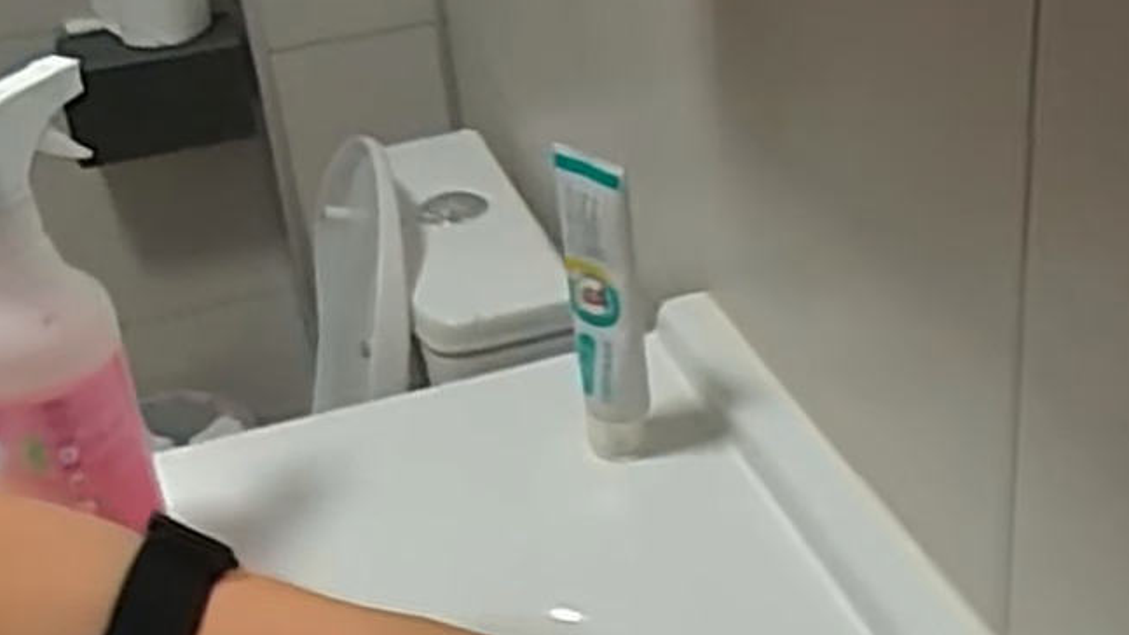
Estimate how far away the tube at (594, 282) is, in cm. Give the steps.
Edge pixels: (584, 154), (629, 457)
True size: about 14.6 cm
Size in the image = sqrt((629 - 584)^2 + (457 - 154)^2) = 306 px
Focal length: about 1380 px
Distance from the camera = focal length * true size / size in the image = 1380 * 14.6 / 306 = 65.8 cm
